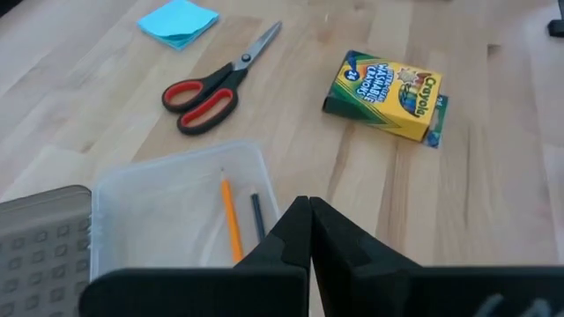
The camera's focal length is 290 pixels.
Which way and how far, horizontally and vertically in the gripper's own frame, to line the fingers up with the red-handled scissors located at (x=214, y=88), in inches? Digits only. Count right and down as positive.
(-3.4, -0.9)
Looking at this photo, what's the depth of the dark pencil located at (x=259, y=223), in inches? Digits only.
9.2
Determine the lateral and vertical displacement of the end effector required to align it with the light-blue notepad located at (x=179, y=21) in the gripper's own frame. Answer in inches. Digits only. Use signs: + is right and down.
(-5.8, -3.9)
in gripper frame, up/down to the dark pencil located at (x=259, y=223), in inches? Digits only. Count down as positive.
+2.8
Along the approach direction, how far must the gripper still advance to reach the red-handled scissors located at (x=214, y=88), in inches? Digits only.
8.8
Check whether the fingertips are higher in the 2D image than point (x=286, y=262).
yes
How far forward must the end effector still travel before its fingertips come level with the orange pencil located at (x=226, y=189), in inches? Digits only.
5.0
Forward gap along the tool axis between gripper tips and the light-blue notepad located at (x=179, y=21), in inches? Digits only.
12.2
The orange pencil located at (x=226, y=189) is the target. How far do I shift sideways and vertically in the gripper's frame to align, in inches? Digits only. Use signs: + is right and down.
(-2.4, +2.0)
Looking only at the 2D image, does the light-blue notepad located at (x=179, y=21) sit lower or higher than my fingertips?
higher
